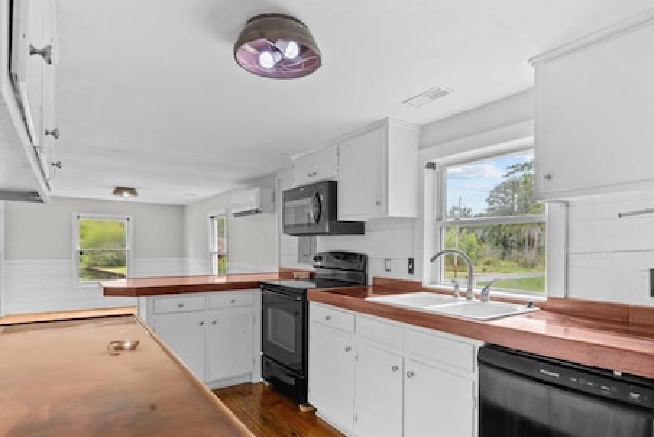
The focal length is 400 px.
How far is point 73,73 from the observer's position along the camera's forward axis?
230 cm

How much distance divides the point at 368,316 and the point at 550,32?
1690 mm

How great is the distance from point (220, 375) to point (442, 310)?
2.35m

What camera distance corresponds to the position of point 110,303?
8066mm

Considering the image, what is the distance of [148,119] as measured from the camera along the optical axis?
122 inches

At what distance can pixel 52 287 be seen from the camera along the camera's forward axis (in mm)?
7534

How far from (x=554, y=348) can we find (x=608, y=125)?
0.95 metres

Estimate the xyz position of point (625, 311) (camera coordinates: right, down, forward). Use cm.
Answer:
(139, 44, 176)

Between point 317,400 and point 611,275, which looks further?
point 317,400

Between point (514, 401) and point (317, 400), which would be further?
point (317, 400)

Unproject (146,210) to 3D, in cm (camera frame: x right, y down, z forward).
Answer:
(-361, -11, 844)

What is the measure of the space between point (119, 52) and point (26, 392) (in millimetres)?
1680

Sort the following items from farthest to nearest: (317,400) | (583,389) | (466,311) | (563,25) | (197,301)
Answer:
(197,301) → (317,400) → (466,311) → (563,25) → (583,389)

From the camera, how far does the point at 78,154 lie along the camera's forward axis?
4223mm

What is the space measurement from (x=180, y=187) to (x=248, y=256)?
154cm

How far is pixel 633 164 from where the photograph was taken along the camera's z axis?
5.11 ft

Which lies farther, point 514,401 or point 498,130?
point 498,130

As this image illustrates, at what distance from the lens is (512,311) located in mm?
1988

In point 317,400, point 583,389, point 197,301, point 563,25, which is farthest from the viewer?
point 197,301

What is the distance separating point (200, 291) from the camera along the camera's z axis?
11.5 feet

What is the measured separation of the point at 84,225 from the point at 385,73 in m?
7.52

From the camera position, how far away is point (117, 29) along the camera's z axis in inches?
73.0

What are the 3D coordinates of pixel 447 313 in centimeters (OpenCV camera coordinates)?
(59, 47, 191)
